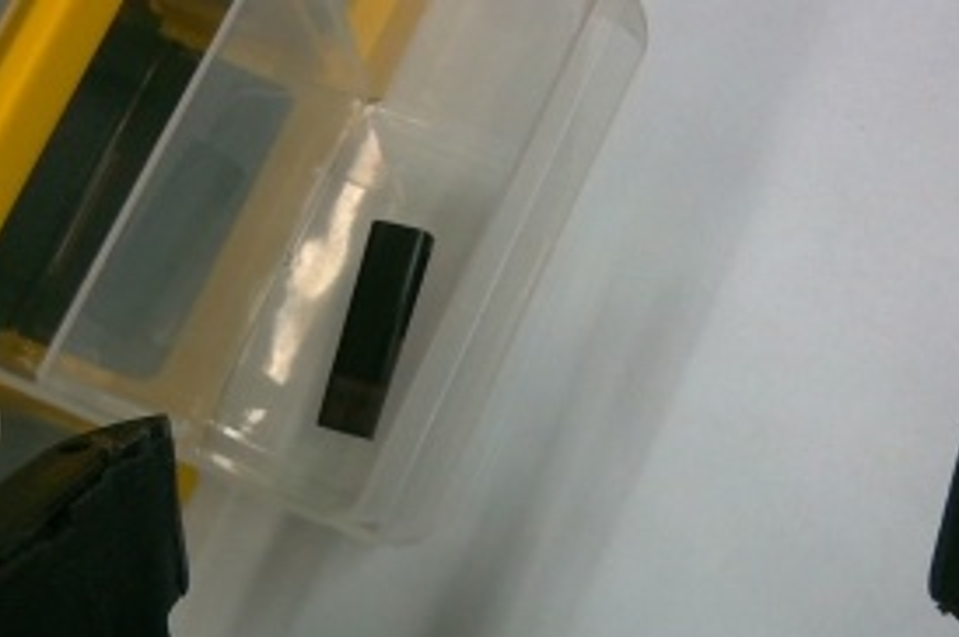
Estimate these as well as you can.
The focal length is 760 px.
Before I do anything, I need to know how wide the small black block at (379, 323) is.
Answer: 1.7 centimeters.
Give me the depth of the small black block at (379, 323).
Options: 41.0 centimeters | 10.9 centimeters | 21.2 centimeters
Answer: 21.2 centimeters
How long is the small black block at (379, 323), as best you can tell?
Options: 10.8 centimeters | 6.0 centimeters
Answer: 6.0 centimeters
